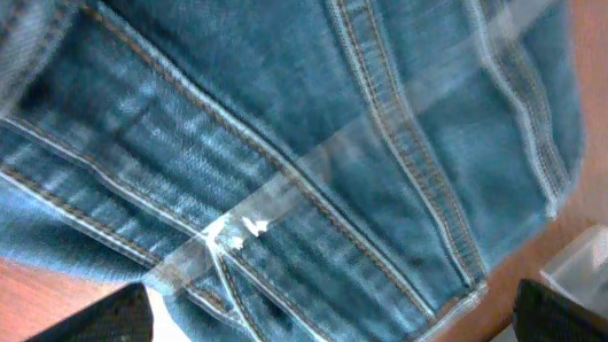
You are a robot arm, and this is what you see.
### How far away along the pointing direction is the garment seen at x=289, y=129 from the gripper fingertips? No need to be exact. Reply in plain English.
Along the gripper's pointing direction, the garment lies ahead of the fingertips by 34mm.

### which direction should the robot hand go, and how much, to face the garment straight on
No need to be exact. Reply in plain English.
To point right at the garment, I need to shift 12mm left and 34mm up.

